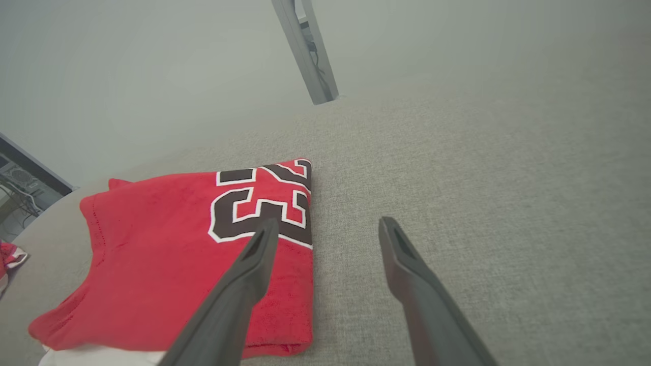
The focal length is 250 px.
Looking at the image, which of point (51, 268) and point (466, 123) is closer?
point (466, 123)

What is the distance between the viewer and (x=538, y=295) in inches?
4.36

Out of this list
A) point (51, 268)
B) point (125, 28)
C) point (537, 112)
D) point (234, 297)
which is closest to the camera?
point (234, 297)

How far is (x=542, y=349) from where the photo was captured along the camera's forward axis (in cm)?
9.8

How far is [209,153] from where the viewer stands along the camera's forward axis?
33.5 centimetres

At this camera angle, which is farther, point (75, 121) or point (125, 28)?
point (75, 121)

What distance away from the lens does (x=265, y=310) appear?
121 mm

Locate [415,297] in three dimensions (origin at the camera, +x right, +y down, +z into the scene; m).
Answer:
(0.025, 0.027, 0.071)

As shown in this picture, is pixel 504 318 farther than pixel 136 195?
No

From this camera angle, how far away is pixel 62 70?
57.4cm

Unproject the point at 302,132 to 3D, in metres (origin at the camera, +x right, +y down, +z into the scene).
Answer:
(-0.026, -0.080, 0.287)

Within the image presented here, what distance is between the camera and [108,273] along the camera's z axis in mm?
179

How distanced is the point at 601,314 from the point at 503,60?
0.269 meters

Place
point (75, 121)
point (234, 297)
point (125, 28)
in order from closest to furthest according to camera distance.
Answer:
point (234, 297) < point (125, 28) < point (75, 121)

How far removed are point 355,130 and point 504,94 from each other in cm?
13.5

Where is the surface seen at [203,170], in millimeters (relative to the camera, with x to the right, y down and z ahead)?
(-145, -38, 299)

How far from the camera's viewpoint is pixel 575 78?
0.205 meters

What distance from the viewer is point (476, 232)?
138 mm

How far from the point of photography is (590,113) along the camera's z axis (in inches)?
6.83

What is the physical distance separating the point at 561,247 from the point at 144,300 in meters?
0.226

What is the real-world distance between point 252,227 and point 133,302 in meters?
0.085

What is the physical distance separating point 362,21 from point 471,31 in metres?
0.216

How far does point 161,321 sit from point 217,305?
98mm
